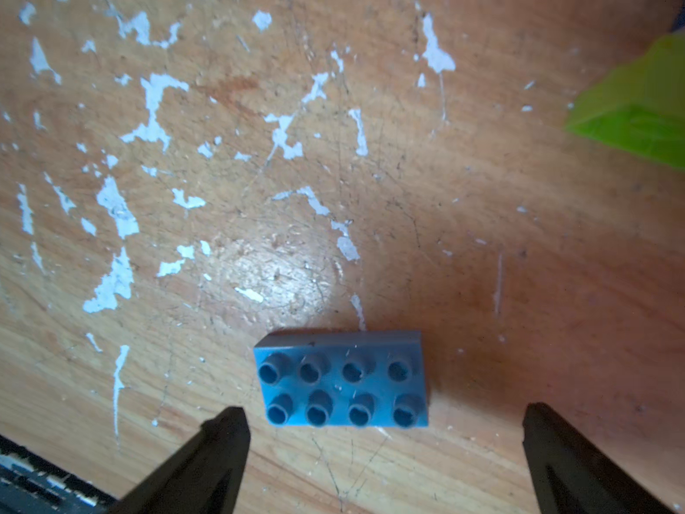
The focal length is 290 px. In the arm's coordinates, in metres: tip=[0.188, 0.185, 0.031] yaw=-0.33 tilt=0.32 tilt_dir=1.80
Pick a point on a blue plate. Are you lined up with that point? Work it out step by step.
Blue plate: at (342, 383)
Going straight down, the gripper lands at: (391, 399)
Offset right in the image ≈ -0.019 m
Offset up in the image ≈ 0.003 m
Image right, in the arm's axes = (cos(yaw), sin(yaw)) = (cos(-0.33), sin(-0.33)) = (0.946, -0.324)
Image up, in the arm's axes = (-sin(yaw), cos(yaw)) = (0.324, 0.946)
Move = offset right × image right + offset up × image up = -0.019 × (0.946, -0.324) + 0.003 × (0.324, 0.946) = (-0.017, 0.009) m
New position = tip + move = (0.188, 0.185) + (-0.017, 0.009) = (0.171, 0.194) m
Distance to move = √((-0.017)² + 0.009²) = 0.019 m
Lined up (within 0.02 m)? 0.019 < 0.02, so yes
